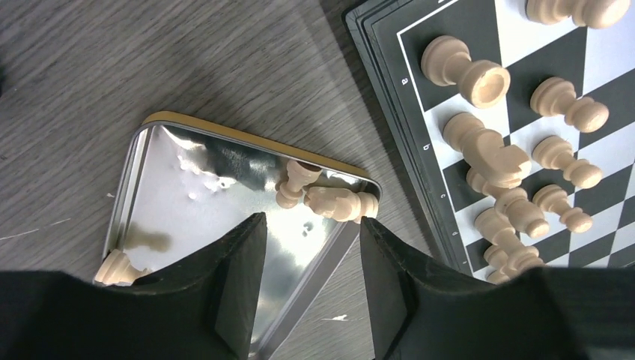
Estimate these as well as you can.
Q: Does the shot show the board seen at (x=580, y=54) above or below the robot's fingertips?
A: In the shot, the board seen at (x=580, y=54) is above the robot's fingertips.
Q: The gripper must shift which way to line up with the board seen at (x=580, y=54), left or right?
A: In this image, the board sits on the gripper's right.
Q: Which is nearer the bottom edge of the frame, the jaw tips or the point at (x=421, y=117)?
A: The jaw tips are nearer the bottom of the frame than the point at (x=421, y=117).
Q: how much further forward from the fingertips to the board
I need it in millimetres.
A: The remaining forward travel before the fingers are even with the board is 43 mm.
